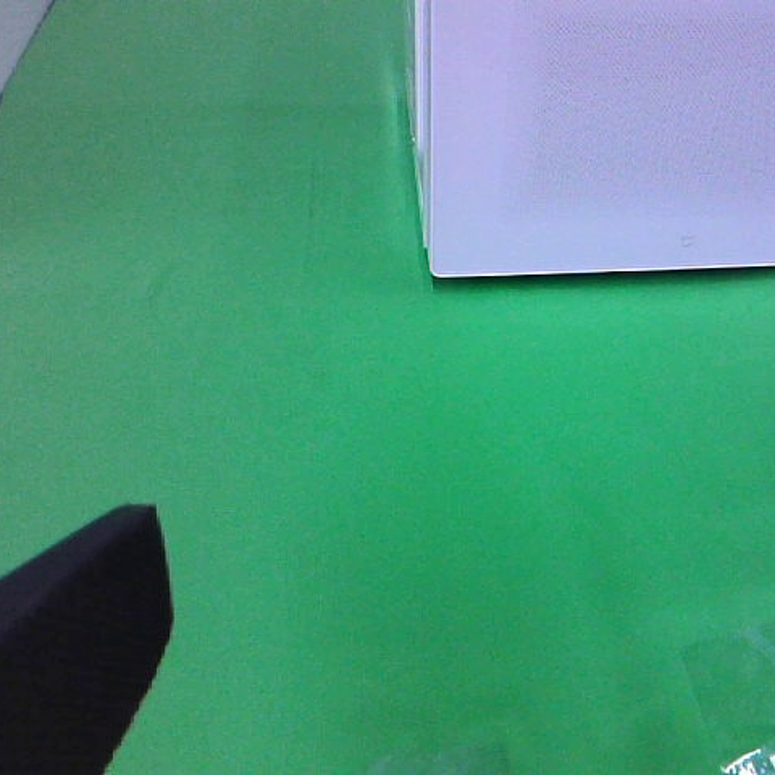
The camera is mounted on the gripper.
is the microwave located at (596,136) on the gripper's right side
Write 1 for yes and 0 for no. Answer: 1
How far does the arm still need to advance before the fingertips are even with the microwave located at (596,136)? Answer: approx. 36.1 centimetres
